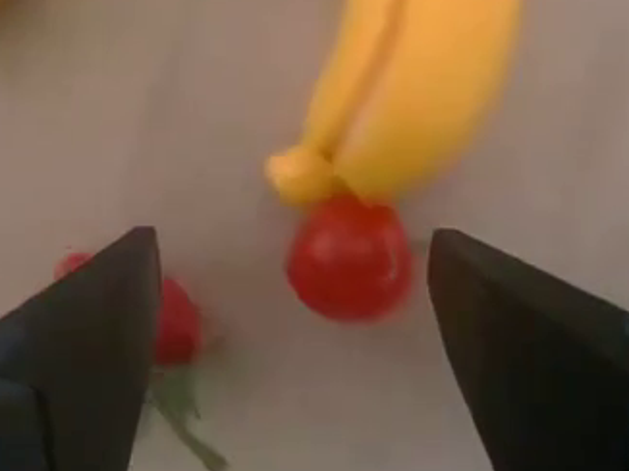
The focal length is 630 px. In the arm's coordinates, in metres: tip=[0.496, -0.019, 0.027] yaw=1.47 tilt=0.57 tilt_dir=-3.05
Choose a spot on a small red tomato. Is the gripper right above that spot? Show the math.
Small red tomato: at (348, 261)
Where the gripper would land: (287, 271)
Error right in the image: about 0.012 m
Error up in the image: about 0.002 m
Image right, in the arm's axes = (cos(yaw), sin(yaw)) = (cos(1.47), sin(1.47)) = (0.101, 0.995)
Image up, in the arm's axes = (-sin(yaw), cos(yaw)) = (-0.995, 0.101)
Move = error right * image right + error up * image up = 0.012 * (0.101, 0.995) + 0.002 * (-0.995, 0.101) = (-0.001, 0.012) m
Target = tip + move = (0.496, -0.019) + (-0.001, 0.012) = (0.495, -0.007) m
Length of the move = sqrt((-0.001)^2 + 0.012^2) = 0.012 m
Lined up (within 0.02 m)? 0.012 < 0.02, so yes
